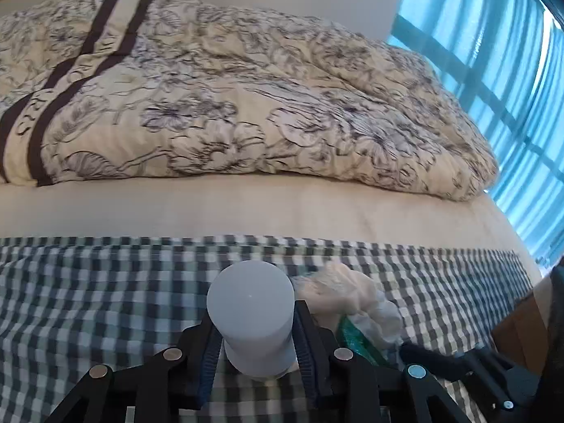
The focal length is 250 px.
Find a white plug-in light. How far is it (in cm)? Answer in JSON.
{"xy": [250, 298], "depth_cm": 8.8}
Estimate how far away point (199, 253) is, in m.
0.205
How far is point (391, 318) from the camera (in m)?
0.170
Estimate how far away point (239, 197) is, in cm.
27.5
